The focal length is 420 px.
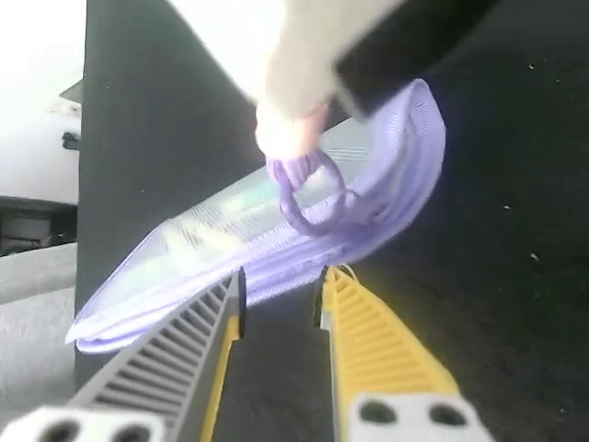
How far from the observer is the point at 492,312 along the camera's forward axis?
199mm

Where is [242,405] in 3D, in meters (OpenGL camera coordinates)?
(-0.031, -0.137, -0.302)

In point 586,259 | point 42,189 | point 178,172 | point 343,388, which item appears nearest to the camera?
point 343,388

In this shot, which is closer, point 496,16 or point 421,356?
point 421,356

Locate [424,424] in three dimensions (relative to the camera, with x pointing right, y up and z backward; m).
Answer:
(0.024, -0.036, -0.072)

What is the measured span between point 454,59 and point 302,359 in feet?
0.647

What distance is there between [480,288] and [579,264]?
42 millimetres

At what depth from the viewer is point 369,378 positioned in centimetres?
8.4

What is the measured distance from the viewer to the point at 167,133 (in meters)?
0.378

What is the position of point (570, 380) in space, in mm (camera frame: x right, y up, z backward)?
(122, -70, -178)

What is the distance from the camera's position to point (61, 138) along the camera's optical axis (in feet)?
4.353

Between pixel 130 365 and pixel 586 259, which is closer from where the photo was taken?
pixel 130 365

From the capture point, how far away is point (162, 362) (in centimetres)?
9.2

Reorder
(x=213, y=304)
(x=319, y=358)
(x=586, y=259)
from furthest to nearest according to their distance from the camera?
(x=319, y=358) > (x=586, y=259) > (x=213, y=304)

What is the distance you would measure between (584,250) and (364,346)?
13.6cm

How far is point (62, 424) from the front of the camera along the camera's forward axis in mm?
71

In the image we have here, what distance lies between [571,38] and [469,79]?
45 mm

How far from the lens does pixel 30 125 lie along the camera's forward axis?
1.240m

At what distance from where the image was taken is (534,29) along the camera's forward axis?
0.641 feet

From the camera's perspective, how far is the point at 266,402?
11.35 inches

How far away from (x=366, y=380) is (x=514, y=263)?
0.467 ft

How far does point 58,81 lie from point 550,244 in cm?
122.4

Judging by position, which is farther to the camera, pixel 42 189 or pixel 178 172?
pixel 42 189
